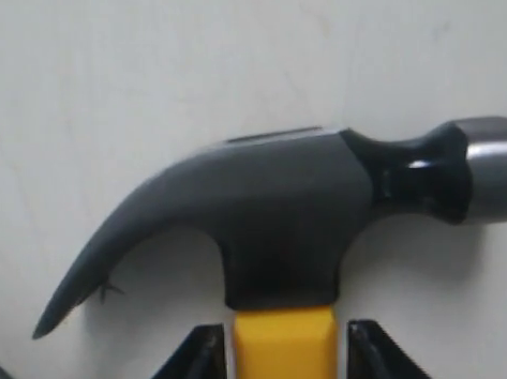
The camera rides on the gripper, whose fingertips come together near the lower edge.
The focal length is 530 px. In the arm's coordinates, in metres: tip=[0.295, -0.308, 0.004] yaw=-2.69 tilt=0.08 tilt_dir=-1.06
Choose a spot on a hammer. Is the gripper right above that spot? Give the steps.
Hammer: at (283, 201)
Going straight down, the gripper lands at: (284, 361)
Gap right in the image ≈ 0.000 m
Gap up in the image ≈ 0.038 m
Image right, in the arm's axes = (cos(yaw), sin(yaw)) = (cos(-2.69), sin(-2.69)) = (-0.900, -0.436)
Image up, in the arm's axes = (-sin(yaw), cos(yaw)) = (0.436, -0.900)
Move = gap right × image right + gap up × image up = 0.000 × (-0.900, -0.436) + 0.038 × (0.436, -0.900) = (0.017, -0.034) m
Goal = tip + move = (0.295, -0.308) + (0.017, -0.034) = (0.312, -0.342) m
Length of the move = √(0.017² + (-0.034)²) = 0.038 m
Lined up (within 0.02 m)? 0.038 ≥ 0.02, so no
